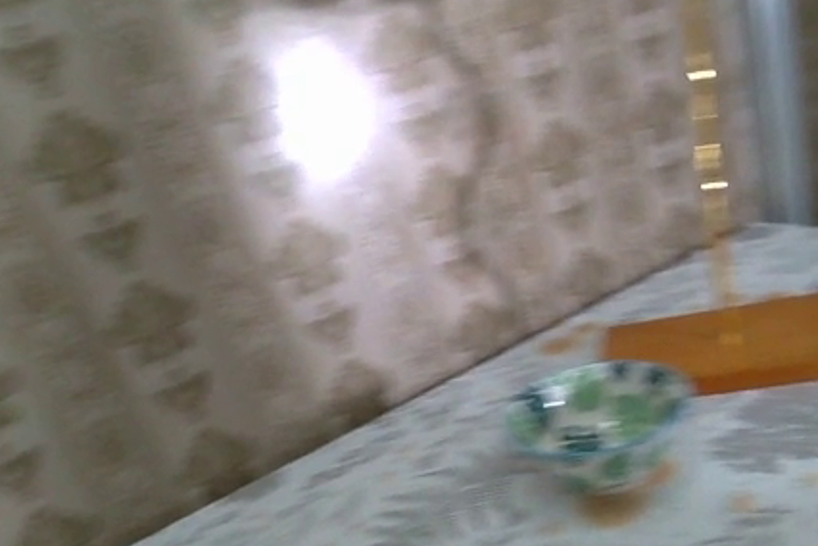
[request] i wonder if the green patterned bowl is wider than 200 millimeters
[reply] no
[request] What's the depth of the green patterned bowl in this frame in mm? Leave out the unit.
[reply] 545
